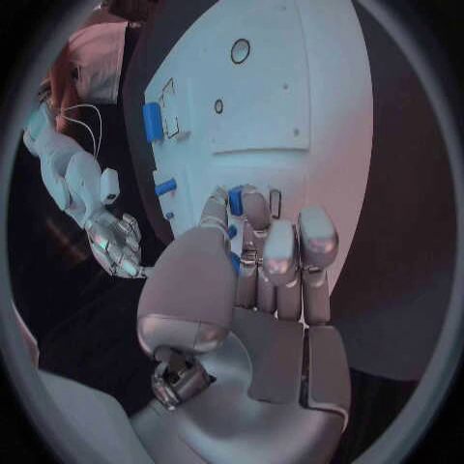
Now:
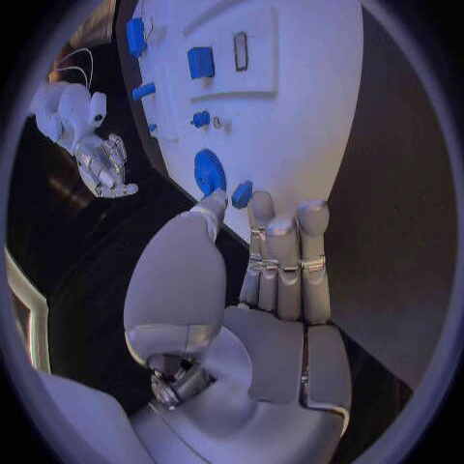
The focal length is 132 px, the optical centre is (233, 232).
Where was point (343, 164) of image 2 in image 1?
[341, 277]
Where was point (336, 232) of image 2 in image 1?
[336, 312]
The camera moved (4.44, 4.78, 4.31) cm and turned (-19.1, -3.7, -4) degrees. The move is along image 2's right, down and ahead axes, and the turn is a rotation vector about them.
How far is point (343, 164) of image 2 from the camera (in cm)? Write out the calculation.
Match in image 1: (341, 277)
Lens distortion: too large to triangulate
Depth ≈ 6.8 cm
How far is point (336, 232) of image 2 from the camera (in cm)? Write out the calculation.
Match in image 1: (336, 312)
Lens distortion: too large to triangulate
Depth ≈ 9.9 cm
